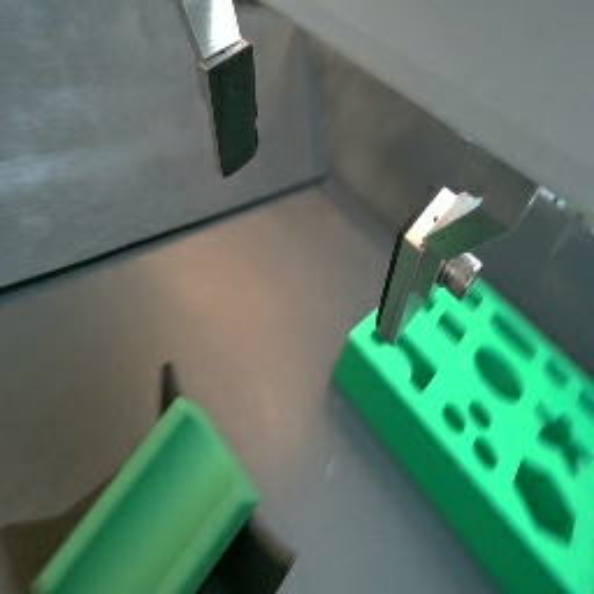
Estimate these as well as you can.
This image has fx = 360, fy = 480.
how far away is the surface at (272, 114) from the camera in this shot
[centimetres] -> 54.0
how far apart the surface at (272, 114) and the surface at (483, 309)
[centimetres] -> 35.4
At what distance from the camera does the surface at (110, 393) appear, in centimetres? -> 29.3
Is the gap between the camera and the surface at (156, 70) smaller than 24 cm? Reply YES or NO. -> NO.
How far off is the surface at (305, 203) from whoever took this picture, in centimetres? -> 55.1
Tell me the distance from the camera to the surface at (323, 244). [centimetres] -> 50.3
